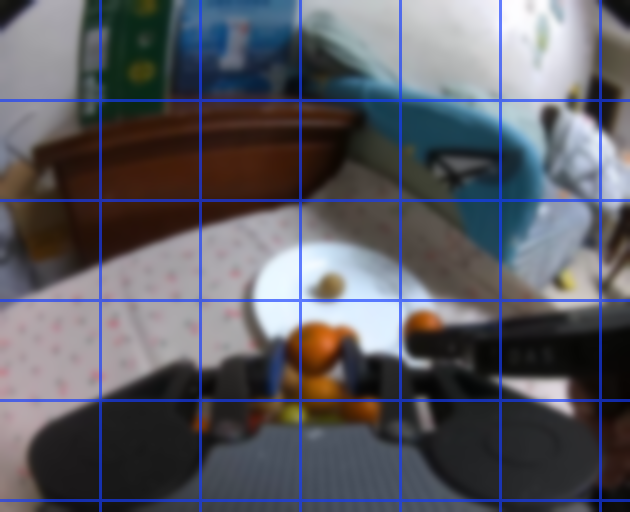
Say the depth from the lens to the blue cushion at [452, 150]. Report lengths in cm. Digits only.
32.6
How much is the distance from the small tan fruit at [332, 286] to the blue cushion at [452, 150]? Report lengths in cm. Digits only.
23.5
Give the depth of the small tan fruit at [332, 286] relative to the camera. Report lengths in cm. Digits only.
31.6
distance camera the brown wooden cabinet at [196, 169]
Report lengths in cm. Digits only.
36.6
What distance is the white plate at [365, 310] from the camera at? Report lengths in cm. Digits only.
32.3
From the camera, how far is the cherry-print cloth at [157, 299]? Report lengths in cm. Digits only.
28.6
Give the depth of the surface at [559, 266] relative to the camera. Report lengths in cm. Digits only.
87.1
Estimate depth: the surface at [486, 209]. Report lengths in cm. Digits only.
30.9
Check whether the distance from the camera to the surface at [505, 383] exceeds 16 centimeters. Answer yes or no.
yes
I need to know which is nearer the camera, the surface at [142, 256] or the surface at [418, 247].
surface at [142, 256]
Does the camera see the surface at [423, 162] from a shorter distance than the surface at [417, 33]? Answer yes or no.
yes
